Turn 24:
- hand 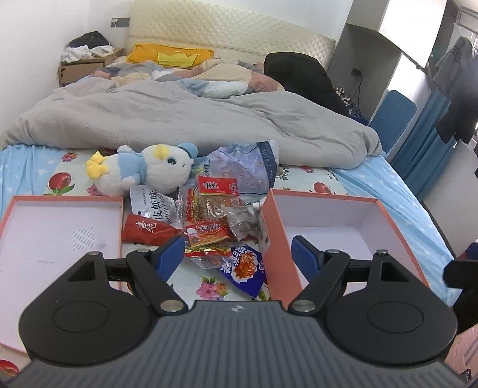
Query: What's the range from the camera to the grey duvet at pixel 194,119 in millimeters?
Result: 684
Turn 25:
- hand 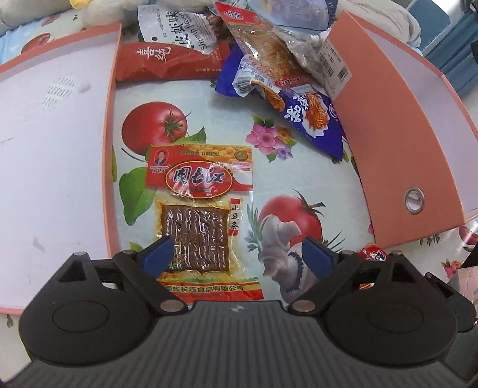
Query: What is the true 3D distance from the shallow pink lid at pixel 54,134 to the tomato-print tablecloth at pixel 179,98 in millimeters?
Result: 150
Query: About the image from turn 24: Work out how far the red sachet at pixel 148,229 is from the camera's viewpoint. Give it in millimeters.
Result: 413
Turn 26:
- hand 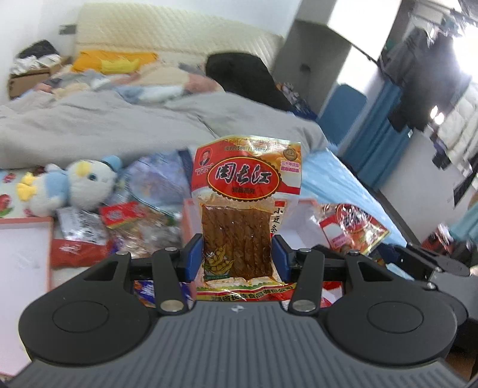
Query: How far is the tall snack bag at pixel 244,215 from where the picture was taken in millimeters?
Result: 157
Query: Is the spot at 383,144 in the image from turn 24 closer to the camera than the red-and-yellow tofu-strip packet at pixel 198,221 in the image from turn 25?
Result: no
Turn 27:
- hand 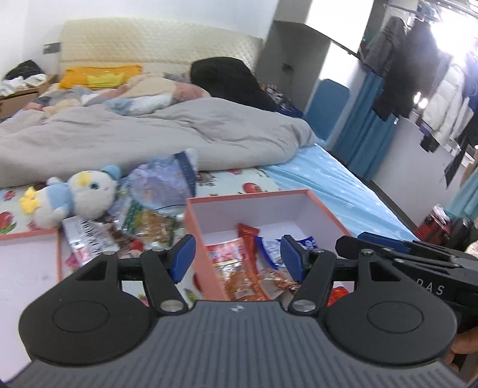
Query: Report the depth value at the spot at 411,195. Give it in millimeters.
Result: 1875
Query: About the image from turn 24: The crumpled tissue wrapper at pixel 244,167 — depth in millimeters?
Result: 531
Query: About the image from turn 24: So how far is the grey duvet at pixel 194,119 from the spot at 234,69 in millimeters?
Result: 552
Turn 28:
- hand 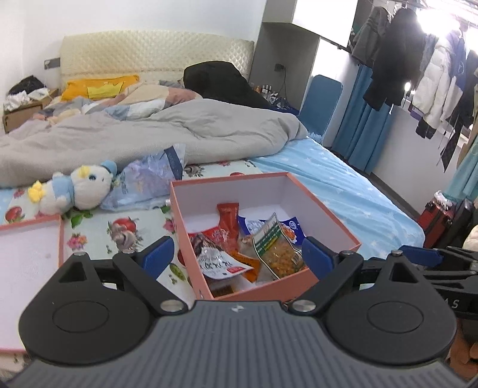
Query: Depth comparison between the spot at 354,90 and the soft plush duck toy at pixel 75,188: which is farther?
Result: spot at 354,90
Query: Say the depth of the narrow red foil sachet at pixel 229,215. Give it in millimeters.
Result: 584
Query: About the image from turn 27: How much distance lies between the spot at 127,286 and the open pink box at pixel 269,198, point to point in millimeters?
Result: 380
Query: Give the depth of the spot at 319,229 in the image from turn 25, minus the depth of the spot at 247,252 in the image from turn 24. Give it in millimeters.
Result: -245
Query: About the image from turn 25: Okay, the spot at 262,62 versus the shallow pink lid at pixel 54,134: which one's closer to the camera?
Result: shallow pink lid at pixel 54,134
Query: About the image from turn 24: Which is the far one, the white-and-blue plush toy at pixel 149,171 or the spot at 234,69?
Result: spot at 234,69
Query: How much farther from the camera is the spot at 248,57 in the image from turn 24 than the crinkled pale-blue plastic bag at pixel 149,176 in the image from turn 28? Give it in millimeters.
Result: 1110
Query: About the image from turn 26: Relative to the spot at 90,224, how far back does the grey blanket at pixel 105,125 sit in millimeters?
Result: 204
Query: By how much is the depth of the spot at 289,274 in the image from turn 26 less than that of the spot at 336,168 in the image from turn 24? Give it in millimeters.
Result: 705
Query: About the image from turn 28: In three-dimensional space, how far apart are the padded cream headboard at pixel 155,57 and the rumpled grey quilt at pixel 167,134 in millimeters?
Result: 1285
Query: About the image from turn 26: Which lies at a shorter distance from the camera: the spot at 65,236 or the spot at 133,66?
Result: spot at 65,236
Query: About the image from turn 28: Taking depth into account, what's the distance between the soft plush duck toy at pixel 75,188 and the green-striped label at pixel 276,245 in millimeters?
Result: 515
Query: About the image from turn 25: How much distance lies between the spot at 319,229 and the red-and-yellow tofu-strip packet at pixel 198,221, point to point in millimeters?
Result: 117
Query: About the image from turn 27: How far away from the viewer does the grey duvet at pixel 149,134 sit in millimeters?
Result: 714
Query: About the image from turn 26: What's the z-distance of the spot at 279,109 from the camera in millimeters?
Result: 1194
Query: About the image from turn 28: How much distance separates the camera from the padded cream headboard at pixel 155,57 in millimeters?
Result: 1603
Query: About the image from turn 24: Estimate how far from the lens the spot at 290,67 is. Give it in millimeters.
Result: 1130
